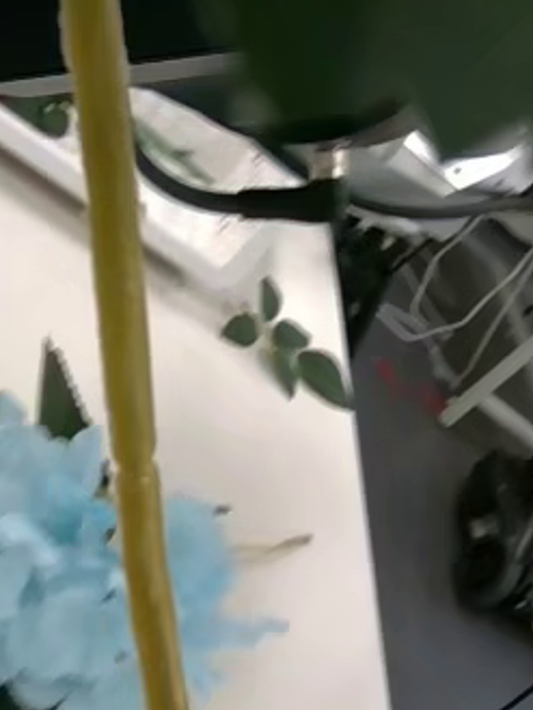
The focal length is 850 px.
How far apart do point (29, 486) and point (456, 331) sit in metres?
3.435

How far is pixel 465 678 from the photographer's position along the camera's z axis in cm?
205.2

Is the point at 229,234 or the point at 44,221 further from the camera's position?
the point at 229,234

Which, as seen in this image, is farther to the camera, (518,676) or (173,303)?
(518,676)

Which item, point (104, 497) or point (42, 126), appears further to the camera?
point (42, 126)

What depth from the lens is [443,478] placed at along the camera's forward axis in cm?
274.5

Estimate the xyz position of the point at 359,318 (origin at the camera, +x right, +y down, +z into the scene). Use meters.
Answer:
(0.123, -0.047, 1.155)

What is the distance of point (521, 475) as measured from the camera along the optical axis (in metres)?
2.645

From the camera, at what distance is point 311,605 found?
55.8 cm

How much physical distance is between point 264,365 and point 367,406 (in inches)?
79.60

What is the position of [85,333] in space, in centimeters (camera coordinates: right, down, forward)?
(-12.9, -1.5, 59.8)

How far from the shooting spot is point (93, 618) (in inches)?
13.03

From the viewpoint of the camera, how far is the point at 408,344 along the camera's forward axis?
3.360m

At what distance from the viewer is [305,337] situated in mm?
826

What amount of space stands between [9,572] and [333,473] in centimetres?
39.0

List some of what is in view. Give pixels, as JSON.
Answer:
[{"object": "yellowish stem", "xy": [132, 447]}]

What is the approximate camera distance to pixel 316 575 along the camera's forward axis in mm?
585

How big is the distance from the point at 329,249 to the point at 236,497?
542 millimetres
